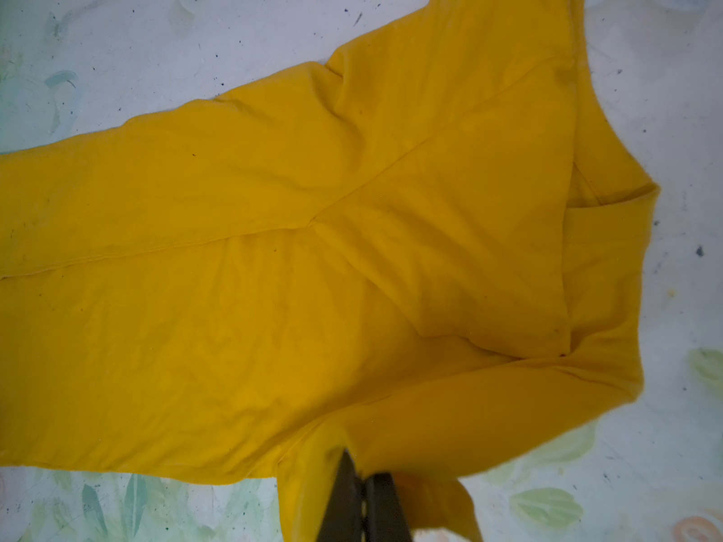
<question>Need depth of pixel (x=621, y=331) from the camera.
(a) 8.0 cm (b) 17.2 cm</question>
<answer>b</answer>
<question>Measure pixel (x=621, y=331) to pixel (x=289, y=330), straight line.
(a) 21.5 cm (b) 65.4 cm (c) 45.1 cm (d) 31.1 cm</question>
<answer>a</answer>
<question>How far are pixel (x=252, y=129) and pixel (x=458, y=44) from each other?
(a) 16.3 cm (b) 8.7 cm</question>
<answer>a</answer>
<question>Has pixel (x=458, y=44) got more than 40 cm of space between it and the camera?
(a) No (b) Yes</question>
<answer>a</answer>
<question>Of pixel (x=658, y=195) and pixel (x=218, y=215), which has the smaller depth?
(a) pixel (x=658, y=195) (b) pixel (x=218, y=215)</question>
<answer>a</answer>
